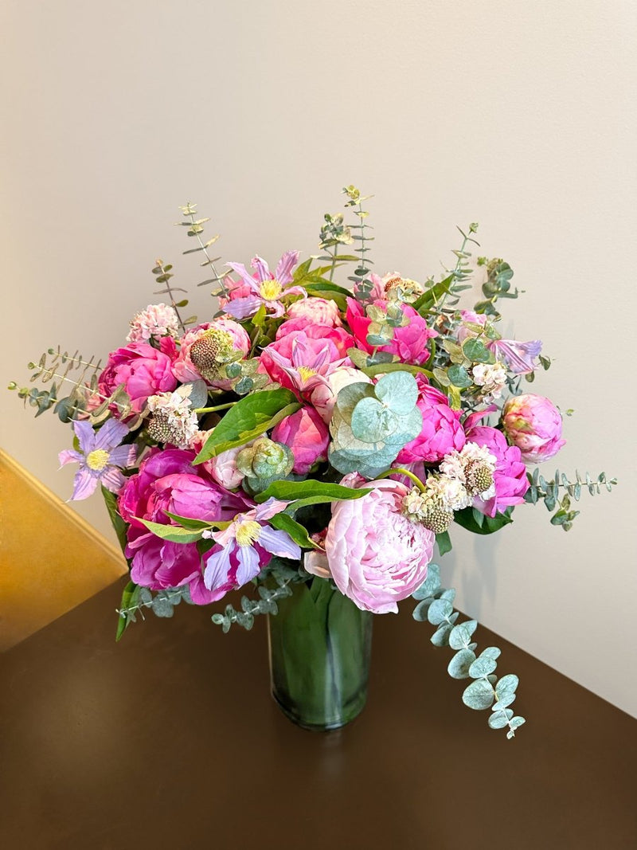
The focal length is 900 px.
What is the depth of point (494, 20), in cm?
85.9
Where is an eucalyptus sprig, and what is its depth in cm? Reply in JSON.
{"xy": [467, 656], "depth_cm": 75.0}
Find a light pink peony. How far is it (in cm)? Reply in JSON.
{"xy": [374, 548], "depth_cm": 69.4}
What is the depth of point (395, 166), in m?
0.975
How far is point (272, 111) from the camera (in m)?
1.052
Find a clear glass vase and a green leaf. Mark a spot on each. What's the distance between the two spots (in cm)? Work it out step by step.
Clear glass vase: at (318, 656), depth ≈ 93.4 cm
Green leaf: at (310, 491), depth ≈ 68.6 cm
Offset in the image plane ≈ 18.9 cm
Depth offset = 93.4 - 68.6 = 24.8 cm
Total distance = sqrt(offset in the image plane^2 + depth offset^2) = sqrt(18.9^2 + 24.8^2) = 31.2 cm
